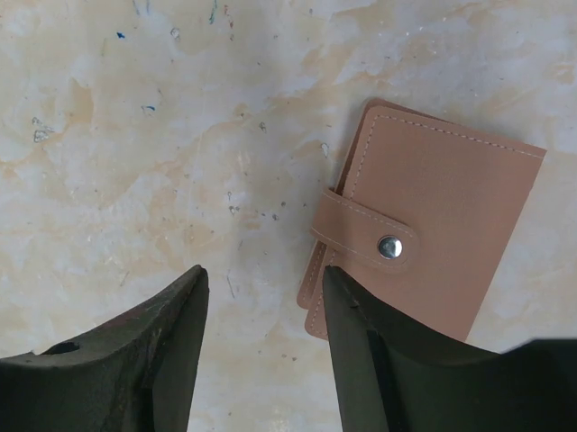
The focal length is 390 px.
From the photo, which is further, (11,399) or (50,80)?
(50,80)

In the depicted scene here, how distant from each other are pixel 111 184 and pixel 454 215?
0.159 m

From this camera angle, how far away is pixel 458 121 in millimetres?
172

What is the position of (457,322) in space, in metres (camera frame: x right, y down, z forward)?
(0.075, 0.048, 0.174)

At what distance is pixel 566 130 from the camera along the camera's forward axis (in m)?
0.170

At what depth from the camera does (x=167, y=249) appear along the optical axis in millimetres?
195

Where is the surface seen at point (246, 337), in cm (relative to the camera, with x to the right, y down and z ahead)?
(-2.2, 6.3, 20.2)

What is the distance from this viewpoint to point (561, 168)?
17.4cm

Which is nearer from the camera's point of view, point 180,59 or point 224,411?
point 180,59

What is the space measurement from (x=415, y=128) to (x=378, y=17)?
52mm

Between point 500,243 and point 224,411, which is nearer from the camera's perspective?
point 500,243

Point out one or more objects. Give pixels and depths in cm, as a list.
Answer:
- card holder (435,217): 16.2 cm

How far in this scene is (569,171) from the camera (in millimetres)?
174

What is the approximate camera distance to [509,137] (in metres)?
0.172

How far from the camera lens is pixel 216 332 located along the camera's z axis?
20.2 centimetres

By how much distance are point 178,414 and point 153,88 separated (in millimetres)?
140

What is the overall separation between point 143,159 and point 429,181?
130 mm

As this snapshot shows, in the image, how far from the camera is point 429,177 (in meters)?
0.158
